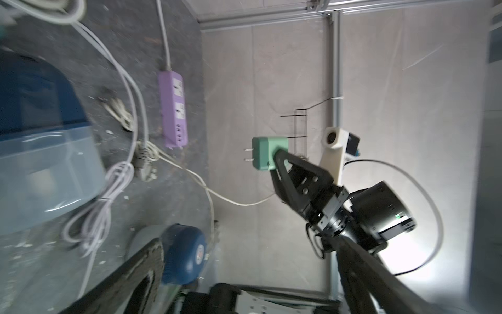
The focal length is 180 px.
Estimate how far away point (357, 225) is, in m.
0.26
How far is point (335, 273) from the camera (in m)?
0.70
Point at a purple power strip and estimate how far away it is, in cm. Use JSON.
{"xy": [171, 89], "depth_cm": 38.4}
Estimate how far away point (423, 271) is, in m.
0.66
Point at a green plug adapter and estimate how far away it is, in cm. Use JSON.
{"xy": [265, 144], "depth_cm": 22.3}
